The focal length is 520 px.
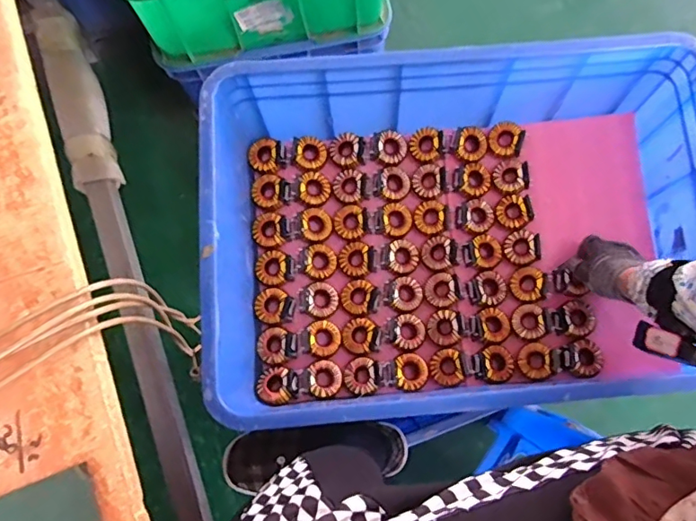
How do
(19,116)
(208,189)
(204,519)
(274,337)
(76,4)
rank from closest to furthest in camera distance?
(19,116) → (208,189) → (274,337) → (204,519) → (76,4)

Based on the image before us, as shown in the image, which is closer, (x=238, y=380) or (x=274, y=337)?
(x=238, y=380)

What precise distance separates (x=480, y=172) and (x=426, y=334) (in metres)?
0.24

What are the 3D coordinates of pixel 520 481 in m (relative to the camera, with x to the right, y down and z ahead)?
(0.122, 0.157, 0.349)

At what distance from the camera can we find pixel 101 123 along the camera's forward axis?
94.2cm

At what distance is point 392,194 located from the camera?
28.54 inches

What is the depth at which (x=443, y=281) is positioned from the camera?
0.69 metres

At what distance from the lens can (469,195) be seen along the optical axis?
0.72 m

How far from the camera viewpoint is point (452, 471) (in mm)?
865

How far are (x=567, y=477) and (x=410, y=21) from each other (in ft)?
3.43

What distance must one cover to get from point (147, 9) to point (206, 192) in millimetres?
392

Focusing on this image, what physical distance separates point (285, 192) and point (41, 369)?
474 mm

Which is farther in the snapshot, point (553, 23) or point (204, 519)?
point (553, 23)

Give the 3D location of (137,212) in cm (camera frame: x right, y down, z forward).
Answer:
(-40.1, -8.9, 103.4)

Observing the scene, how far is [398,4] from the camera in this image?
1.12m

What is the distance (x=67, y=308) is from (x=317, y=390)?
40.4cm

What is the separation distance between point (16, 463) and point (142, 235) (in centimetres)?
81.1

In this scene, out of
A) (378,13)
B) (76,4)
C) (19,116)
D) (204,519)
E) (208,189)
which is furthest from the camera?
(76,4)

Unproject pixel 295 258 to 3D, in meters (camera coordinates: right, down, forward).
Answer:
(-0.069, -0.001, 0.704)

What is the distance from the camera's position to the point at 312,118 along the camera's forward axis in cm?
72.1

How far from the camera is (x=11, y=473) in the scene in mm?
270

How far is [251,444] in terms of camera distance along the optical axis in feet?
2.19
